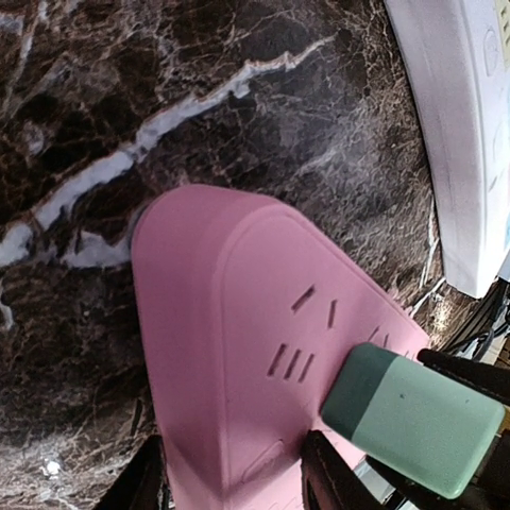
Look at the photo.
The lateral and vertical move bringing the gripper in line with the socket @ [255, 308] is 3 millimetres to the right and 52 millimetres up.
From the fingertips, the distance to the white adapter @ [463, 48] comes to 137 millimetres.
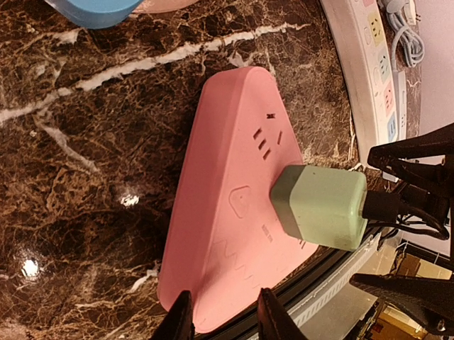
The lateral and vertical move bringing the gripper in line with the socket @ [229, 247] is 1 millimetre to the right and 13 millimetres up.
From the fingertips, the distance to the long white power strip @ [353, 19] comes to 220 millimetres.
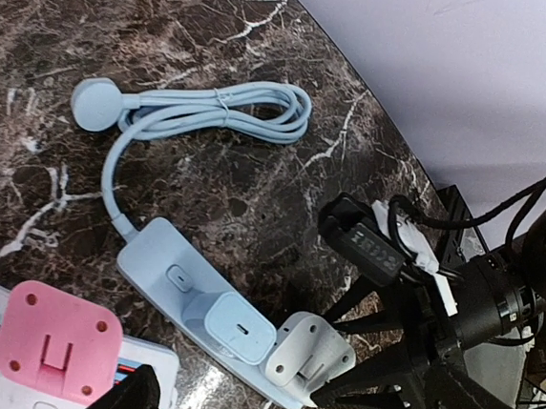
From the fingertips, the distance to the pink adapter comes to 121 millimetres.
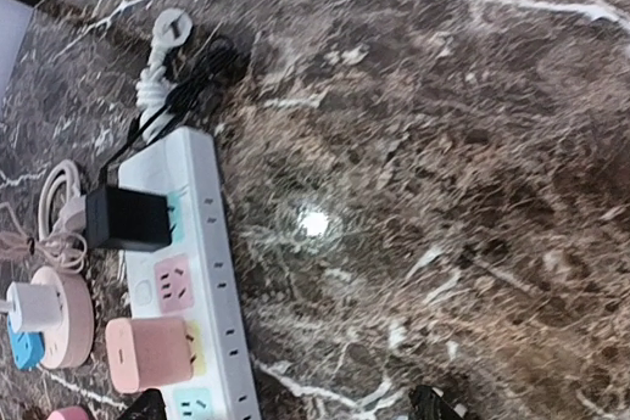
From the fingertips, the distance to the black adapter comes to 176 millimetres.
